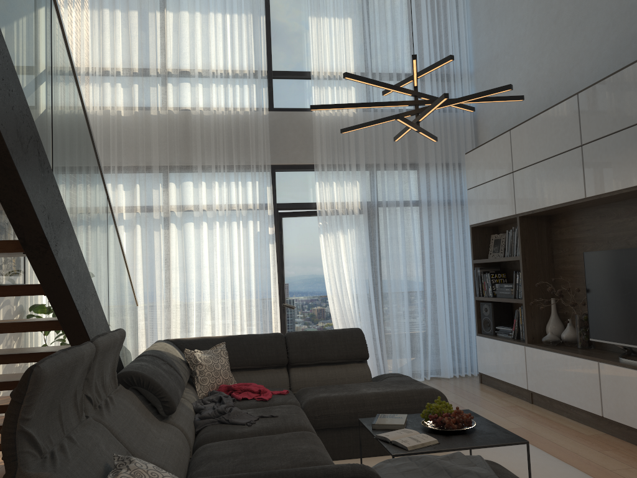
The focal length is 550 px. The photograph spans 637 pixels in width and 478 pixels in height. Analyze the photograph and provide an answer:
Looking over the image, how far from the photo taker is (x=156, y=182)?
5.80 meters

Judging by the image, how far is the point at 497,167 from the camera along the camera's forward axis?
17.5 ft

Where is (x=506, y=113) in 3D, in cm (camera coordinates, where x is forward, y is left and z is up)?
(582, -198, 132)

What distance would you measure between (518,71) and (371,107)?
3134 millimetres

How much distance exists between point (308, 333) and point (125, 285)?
148cm

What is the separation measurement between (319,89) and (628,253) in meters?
3.64

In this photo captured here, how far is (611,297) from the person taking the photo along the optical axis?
4.08 meters

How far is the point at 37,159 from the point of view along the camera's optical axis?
2.00 m

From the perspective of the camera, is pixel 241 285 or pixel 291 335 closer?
pixel 291 335

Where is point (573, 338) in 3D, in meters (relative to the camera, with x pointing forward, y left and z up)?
(4.58, -2.12, -0.82)

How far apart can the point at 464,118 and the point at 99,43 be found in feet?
13.6

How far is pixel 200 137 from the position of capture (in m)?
5.96

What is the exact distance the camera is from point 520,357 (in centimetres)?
501

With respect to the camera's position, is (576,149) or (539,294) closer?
(576,149)

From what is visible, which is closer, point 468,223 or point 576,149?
point 576,149

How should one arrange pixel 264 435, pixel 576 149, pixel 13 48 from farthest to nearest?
pixel 576 149, pixel 264 435, pixel 13 48

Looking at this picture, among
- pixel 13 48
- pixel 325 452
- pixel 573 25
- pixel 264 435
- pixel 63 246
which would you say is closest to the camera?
pixel 13 48

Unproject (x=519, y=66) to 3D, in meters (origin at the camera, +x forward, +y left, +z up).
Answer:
(5.53, -2.02, 1.73)

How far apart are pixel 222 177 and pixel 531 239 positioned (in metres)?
3.19

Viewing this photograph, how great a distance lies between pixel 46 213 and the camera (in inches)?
81.6

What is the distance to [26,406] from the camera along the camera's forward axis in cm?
151

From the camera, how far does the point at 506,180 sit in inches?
203

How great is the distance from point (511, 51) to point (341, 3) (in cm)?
199
